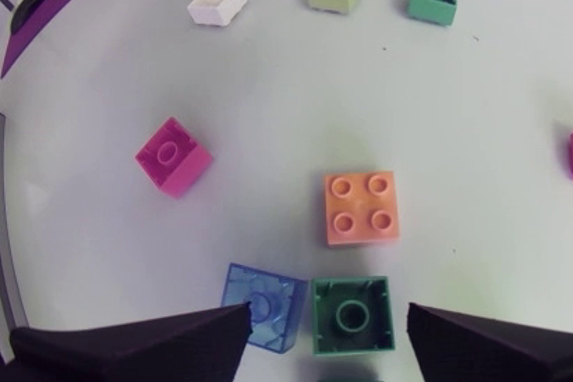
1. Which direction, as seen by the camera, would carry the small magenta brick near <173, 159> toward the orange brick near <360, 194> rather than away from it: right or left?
right
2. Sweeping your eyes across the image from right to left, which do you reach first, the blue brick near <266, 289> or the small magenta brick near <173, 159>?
the blue brick
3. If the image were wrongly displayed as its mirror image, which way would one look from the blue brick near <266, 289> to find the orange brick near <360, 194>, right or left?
left
